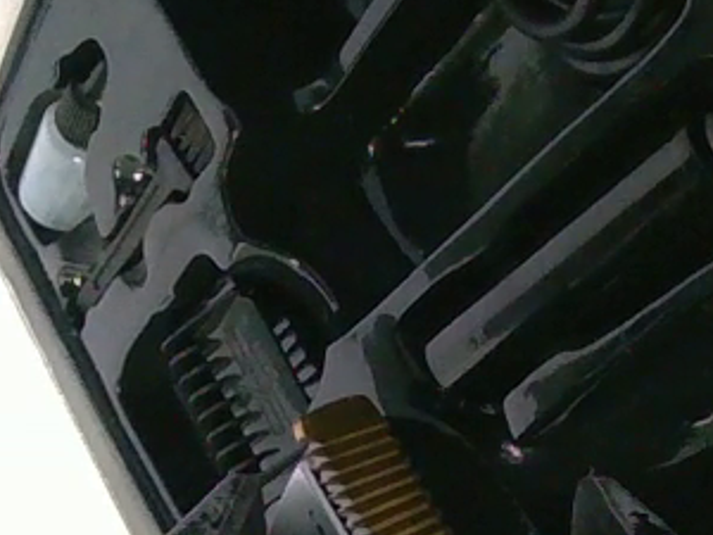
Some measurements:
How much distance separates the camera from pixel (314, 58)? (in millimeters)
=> about 206 mm
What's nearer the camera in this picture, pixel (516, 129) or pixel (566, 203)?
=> pixel (566, 203)
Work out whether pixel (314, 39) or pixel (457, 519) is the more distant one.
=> pixel (314, 39)
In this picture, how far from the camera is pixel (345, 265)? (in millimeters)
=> about 208 mm
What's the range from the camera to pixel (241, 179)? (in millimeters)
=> about 202 mm
